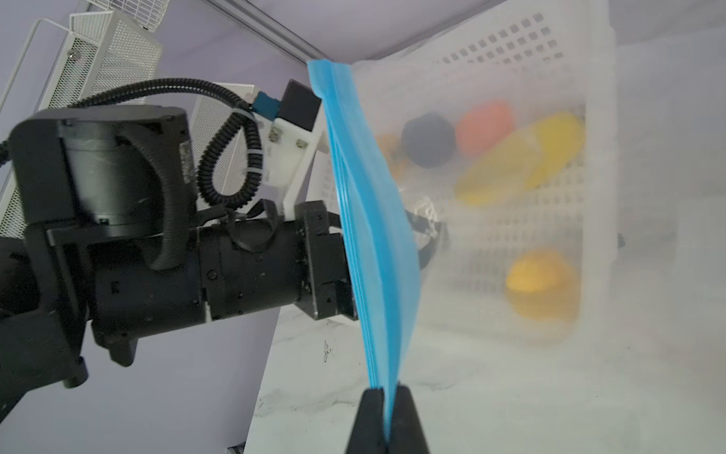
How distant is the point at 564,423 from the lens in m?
0.28

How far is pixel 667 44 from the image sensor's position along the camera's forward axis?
10.66 inches

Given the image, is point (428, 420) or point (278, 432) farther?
point (278, 432)

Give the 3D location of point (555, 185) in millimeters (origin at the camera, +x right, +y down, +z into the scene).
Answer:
(179, -36, 318)

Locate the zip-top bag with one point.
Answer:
[703, 170]

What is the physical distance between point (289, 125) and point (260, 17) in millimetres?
534

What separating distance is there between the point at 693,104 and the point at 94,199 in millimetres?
391

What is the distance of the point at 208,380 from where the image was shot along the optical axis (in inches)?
26.42

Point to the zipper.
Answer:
[371,226]

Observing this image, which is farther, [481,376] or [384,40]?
[384,40]

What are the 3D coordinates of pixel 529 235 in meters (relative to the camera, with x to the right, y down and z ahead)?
(0.159, 0.007, 0.329)

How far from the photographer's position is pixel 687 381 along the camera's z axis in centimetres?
22.6

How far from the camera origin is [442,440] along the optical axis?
358 mm

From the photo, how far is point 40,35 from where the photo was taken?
1.600 feet

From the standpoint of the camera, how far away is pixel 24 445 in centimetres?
53.8

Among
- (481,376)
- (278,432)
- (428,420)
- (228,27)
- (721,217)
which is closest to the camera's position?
(721,217)

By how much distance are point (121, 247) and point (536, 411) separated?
0.32m

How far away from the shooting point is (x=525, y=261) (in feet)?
1.07

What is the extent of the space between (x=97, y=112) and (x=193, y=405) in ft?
2.03
